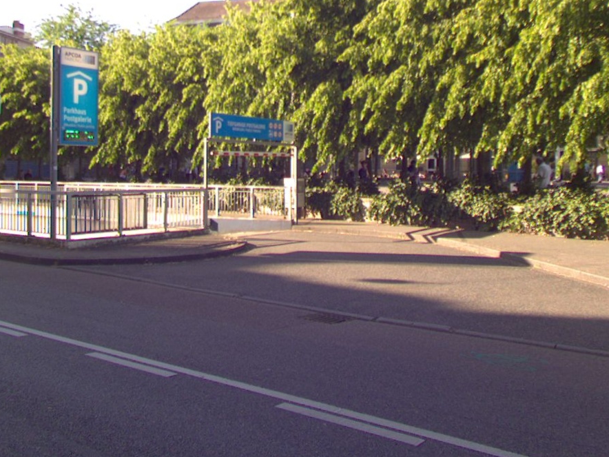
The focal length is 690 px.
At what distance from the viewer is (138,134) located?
89.5ft

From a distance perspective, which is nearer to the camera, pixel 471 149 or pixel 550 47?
pixel 550 47

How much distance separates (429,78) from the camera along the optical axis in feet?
55.8

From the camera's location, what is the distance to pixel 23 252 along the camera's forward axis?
42.2ft

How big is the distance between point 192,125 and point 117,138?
398cm

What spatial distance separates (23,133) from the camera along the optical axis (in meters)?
31.8

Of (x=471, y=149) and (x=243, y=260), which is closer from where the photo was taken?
(x=243, y=260)

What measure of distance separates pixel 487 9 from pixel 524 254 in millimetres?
5991

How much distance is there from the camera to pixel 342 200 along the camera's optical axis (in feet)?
66.9

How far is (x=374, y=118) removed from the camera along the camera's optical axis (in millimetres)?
18678

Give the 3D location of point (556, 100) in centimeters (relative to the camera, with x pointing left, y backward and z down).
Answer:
(-523, -1483, -262)

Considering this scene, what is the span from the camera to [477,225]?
1716cm

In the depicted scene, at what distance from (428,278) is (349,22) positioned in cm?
1127

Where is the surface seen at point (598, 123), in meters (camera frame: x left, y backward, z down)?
(-5.67, -13.94, -2.02)

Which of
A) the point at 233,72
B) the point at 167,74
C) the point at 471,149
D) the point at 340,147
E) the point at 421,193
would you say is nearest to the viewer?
the point at 471,149

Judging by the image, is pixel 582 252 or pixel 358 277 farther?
pixel 582 252

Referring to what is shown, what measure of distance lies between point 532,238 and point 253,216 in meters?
8.08

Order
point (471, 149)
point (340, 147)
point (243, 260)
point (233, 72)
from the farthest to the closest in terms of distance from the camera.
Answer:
point (233, 72) > point (340, 147) > point (471, 149) > point (243, 260)

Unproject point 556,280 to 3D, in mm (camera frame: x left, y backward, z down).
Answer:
(-3585, -10479, 700)

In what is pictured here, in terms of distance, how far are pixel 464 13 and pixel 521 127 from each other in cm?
293

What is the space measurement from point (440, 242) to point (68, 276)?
319 inches

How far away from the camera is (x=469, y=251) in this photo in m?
13.9

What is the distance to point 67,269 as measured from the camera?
11449mm
